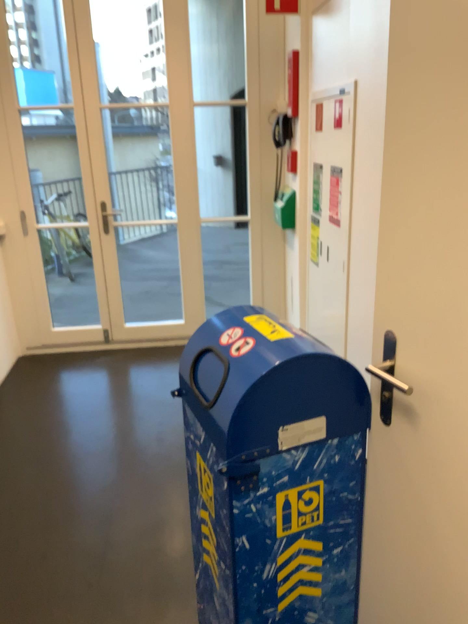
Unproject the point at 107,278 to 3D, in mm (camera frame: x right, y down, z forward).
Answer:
(-921, -200, 3826)

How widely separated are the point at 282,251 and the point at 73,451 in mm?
1976

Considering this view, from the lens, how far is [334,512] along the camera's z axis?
131 cm

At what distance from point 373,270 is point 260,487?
1.30 metres

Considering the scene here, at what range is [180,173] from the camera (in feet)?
11.9

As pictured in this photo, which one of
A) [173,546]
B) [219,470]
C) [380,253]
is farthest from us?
[173,546]

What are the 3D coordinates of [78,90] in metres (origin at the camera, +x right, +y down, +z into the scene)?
(-1.02, -1.42, 3.45)

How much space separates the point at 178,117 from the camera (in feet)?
11.6

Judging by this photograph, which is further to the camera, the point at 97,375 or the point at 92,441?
the point at 97,375

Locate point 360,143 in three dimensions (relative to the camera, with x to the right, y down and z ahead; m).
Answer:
(0.55, -0.70, 2.26)

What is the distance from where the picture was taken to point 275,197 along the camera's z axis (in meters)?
3.75

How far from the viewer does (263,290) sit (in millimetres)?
3990

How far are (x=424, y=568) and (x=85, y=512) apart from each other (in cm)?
158

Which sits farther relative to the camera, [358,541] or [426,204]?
[358,541]

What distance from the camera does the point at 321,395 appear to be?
47.0 inches

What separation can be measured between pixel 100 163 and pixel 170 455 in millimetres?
2097

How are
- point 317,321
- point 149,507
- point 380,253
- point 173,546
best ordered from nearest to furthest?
point 380,253, point 173,546, point 149,507, point 317,321

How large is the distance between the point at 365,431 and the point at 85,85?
10.1 ft

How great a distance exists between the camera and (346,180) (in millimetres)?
2449

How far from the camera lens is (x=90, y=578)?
1.94 meters

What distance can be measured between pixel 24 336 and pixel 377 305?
335 centimetres

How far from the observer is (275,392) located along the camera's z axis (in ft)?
3.75

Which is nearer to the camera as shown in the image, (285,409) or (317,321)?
(285,409)
